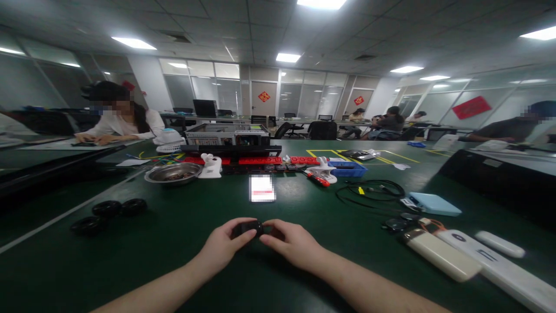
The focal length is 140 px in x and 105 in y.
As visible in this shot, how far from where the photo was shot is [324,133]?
73.86 inches

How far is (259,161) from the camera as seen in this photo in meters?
0.61

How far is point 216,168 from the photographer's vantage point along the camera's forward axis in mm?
545

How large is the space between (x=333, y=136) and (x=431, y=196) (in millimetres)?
1563

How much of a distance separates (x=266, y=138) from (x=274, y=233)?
1.755ft

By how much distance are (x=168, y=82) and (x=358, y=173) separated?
647.9 cm

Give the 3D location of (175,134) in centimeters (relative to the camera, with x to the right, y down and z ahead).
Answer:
(-58.1, -18.2, 78.3)

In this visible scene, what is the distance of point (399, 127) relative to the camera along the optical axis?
10.696 feet

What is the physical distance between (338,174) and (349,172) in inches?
1.80

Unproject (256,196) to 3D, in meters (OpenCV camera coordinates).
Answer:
(-0.060, 0.155, 0.414)

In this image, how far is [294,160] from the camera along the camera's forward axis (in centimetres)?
63.2

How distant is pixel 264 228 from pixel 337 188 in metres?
0.33

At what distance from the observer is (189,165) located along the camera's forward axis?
1.700 feet

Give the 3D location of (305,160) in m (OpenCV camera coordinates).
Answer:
(0.137, 0.014, 0.632)

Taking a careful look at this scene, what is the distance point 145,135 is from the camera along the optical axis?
1041 millimetres

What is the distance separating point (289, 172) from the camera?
60.5 centimetres

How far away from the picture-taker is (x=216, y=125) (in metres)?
1.03
